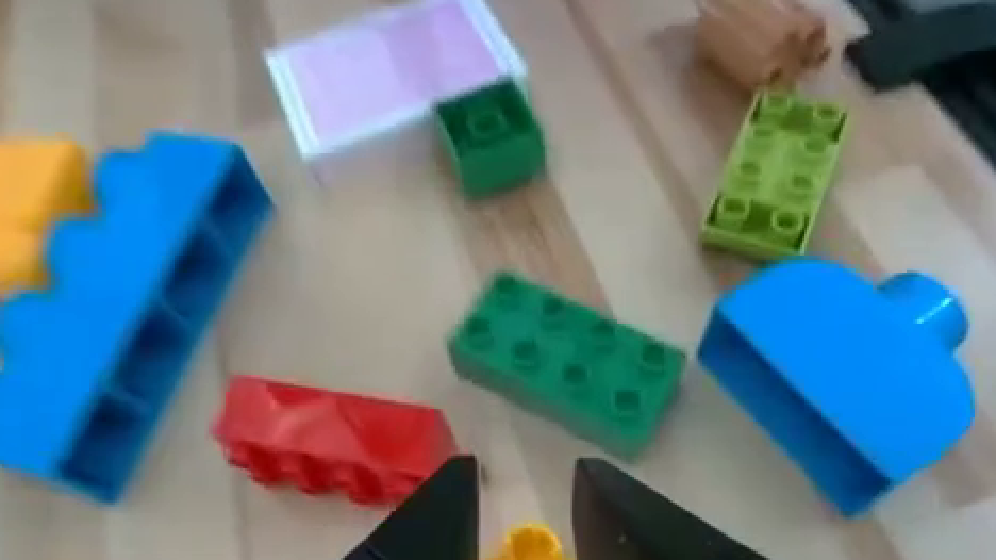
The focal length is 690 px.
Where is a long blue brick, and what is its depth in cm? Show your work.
Location: (103, 333)
Edges: (18, 469), (192, 137)
Apparent size = √((192 − 18)² + (469 − 137)²) = 375 px
Real size ≈ 12.5 cm
Depth = focal length × real size / apparent size = 690 × 12.5 / 375 = 23.0 cm
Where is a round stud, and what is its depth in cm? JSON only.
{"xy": [931, 309], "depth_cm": 18.6}
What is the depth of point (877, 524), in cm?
18.8
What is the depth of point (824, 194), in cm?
23.9
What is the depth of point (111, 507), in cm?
22.0
